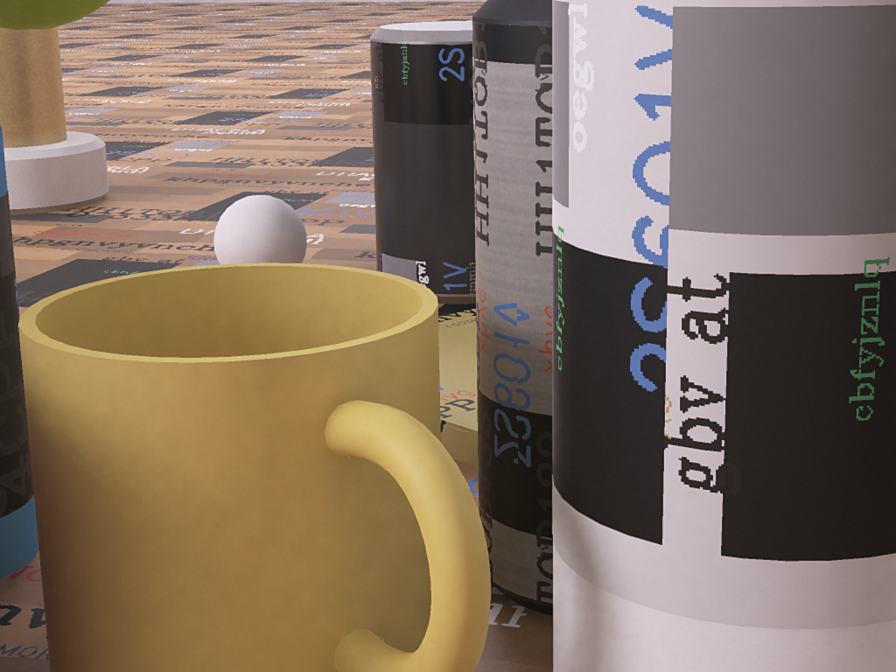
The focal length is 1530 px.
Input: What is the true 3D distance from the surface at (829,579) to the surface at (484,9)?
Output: approx. 14 centimeters
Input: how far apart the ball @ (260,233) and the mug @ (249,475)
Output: approx. 38 centimeters
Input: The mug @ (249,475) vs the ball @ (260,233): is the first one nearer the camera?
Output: yes
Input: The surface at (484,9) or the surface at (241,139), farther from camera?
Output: the surface at (241,139)
